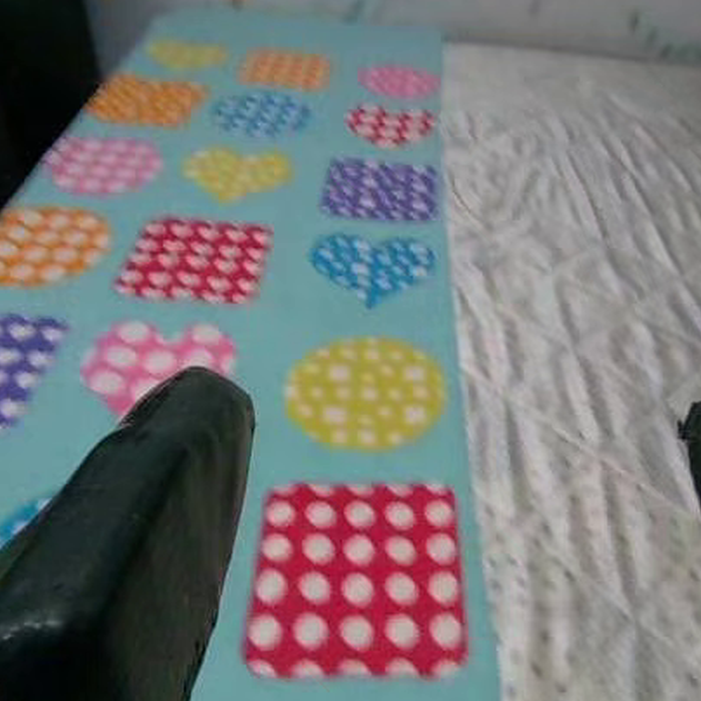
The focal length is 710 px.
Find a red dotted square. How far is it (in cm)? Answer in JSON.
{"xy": [356, 596], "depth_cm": 44.6}
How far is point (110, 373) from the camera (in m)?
0.578
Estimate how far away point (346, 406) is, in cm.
57.1
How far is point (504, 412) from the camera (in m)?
0.583
